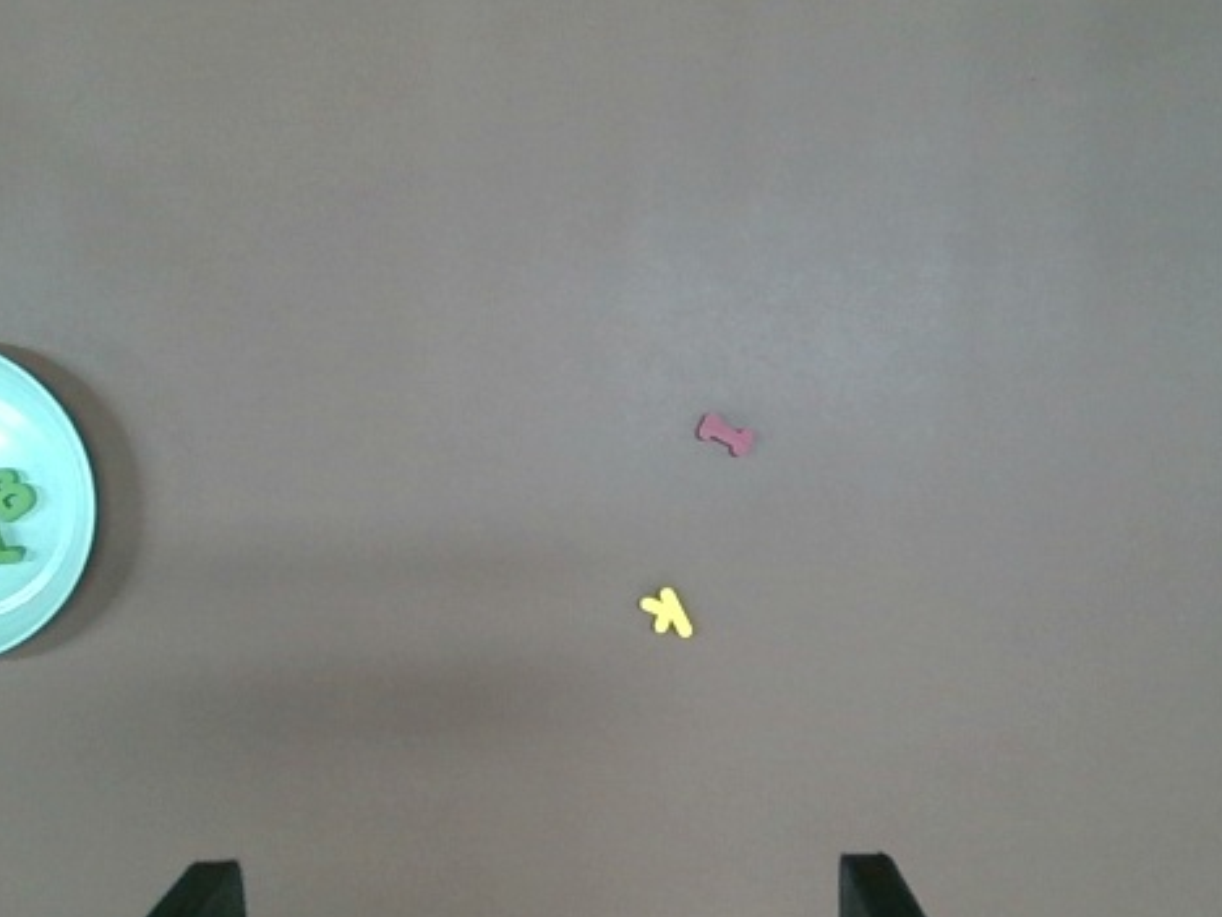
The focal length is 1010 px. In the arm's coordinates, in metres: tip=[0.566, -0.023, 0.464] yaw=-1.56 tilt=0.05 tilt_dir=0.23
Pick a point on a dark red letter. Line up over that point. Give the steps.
Dark red letter: pixel (721, 434)
Where the gripper would land: (595, 551)
Error right in the picture ~ 0.075 m
Error up in the picture ~ 0.067 m
Picture right, in the arm's axes = (cos(yaw), sin(yaw)) = (cos(-1.56), sin(-1.56)) = (0.011, -1.000)
Picture up, in the arm's axes = (-sin(yaw), cos(yaw)) = (1.000, 0.011)
Move = error right * picture right + error up * picture up = 0.075 * (0.011, -1.000) + 0.067 * (1.000, 0.011) = (0.068, -0.074) m
Target = tip + move = (0.566, -0.023) + (0.068, -0.074) = (0.634, -0.097) m
Length of the move = sqrt(0.068**2 + (-0.074)**2) = 0.100 m
Lined up before the move (within 0.02 m)? 0.100 >= 0.02, so no
